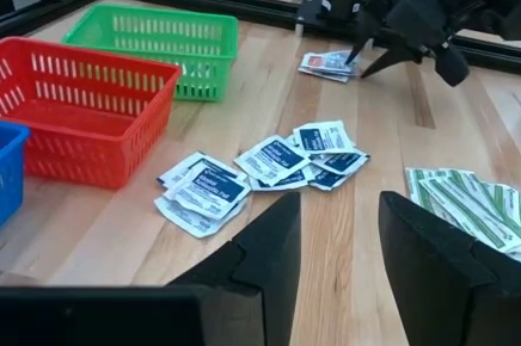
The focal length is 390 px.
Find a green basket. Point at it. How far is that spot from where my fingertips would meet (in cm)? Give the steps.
Where the fingertips would meet: at (343, 212), depth ≈ 11.0 cm
Green basket: at (187, 38), depth ≈ 45.1 cm
Ahead = object depth - fingertip depth = 45.1 - 11.0 = 34.1 cm
Right of the fingertips ≈ -15.1 cm
Down from the fingertips ≈ -14.3 cm
Total distance = √(ahead² + right² + down²) = √(34.1² + (-15.1)² + (-14.3)²) = 39.9 cm
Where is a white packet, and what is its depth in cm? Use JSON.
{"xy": [274, 159], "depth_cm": 33.2}
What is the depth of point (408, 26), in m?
0.373
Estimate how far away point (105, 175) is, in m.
0.274
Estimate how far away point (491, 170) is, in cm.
38.0
